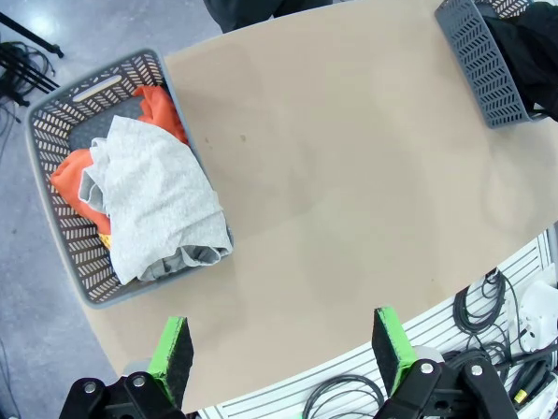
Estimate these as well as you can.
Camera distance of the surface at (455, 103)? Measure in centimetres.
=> Roughly 57.8 centimetres.
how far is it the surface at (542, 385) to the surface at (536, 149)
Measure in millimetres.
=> About 766 millimetres.
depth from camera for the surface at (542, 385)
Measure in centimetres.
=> 73.7 centimetres or so.
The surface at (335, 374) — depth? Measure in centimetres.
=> It's about 70.7 centimetres away.
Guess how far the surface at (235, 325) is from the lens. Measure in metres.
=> Roughly 0.538 metres.
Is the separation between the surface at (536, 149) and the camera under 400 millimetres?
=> Nope.
